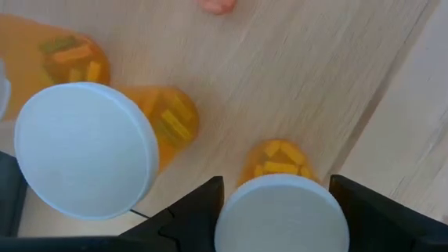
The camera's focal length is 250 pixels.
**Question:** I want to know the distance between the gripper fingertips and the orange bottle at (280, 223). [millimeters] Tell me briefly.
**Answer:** 26 mm in a straight line.

